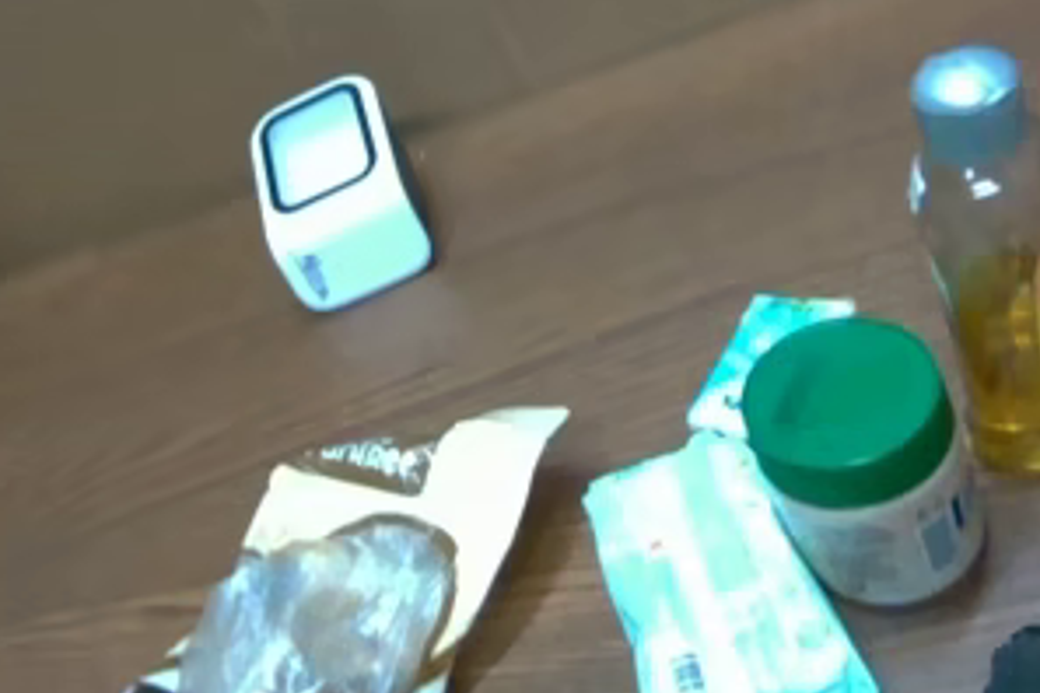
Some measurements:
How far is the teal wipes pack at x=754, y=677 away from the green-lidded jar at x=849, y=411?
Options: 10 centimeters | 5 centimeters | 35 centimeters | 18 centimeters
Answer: 10 centimeters
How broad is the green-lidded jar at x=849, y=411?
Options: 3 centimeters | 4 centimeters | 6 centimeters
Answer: 6 centimeters
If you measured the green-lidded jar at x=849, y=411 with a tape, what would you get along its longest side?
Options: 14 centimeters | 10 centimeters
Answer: 10 centimeters
